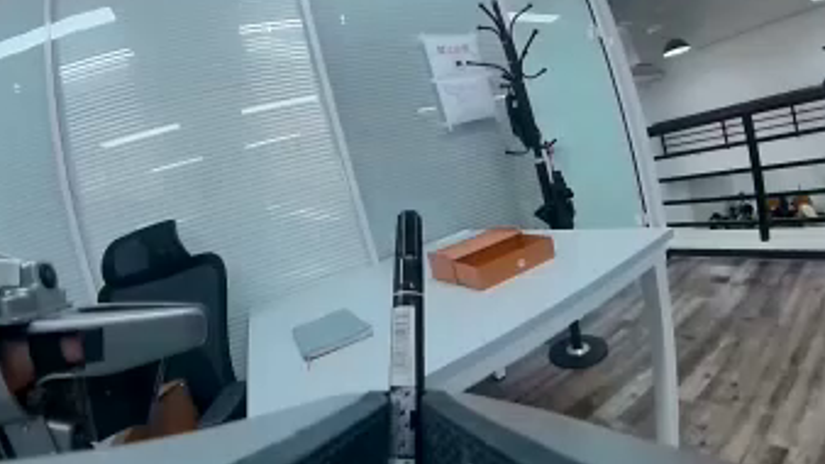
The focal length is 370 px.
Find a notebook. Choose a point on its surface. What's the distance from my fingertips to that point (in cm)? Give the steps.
Where the fingertips would meet: pixel (380, 379), depth ≈ 10.7 cm
Notebook: pixel (318, 338), depth ≈ 77.0 cm
Forward = object depth − fingertip depth = 77.0 − 10.7 = 66.3 cm
Right of the fingertips ≈ -17.9 cm
Down from the fingertips ≈ 23.7 cm
Total distance = √(forward² + right² + down²) = √(66.3² + (-17.9)² + 23.7²) = 72.6 cm
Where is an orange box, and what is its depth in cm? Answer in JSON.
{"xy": [521, 255], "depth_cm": 86.5}
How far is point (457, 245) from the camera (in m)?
1.071
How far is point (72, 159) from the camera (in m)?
1.131
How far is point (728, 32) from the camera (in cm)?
281.7
